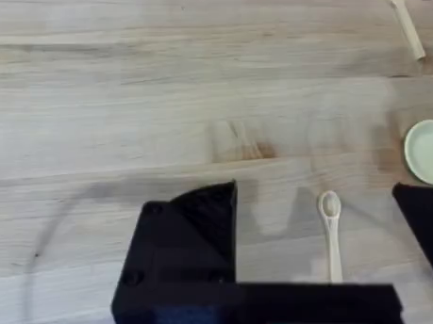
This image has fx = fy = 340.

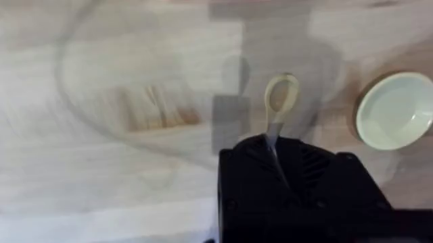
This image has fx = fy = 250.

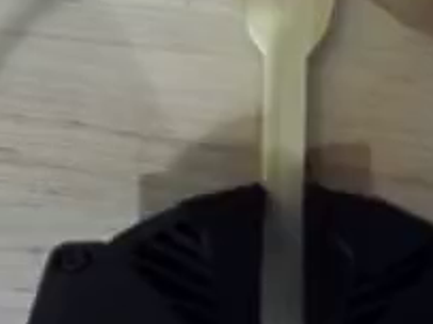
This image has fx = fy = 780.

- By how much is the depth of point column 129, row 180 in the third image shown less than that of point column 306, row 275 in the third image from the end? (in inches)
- 6.3 inches
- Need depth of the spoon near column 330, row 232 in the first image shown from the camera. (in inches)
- 15.0 inches
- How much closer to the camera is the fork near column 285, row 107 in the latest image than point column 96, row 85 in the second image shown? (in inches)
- 1.9 inches
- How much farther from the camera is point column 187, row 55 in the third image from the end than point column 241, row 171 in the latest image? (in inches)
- 7.1 inches
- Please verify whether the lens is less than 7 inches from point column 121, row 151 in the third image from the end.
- no
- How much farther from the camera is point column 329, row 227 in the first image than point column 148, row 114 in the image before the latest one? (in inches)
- 5.1 inches
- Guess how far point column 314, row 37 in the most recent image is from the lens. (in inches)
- 7.5 inches
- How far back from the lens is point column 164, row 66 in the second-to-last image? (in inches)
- 9.2 inches
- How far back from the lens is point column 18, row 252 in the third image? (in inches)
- 8.6 inches
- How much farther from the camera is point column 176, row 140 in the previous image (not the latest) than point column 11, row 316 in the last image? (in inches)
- 1.7 inches
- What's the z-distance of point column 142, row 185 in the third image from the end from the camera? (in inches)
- 14.3 inches
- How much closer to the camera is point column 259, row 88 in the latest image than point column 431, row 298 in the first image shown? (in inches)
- 7.1 inches
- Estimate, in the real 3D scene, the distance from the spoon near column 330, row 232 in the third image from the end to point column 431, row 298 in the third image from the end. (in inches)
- 5.8 inches
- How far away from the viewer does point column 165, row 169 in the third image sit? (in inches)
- 8.3 inches
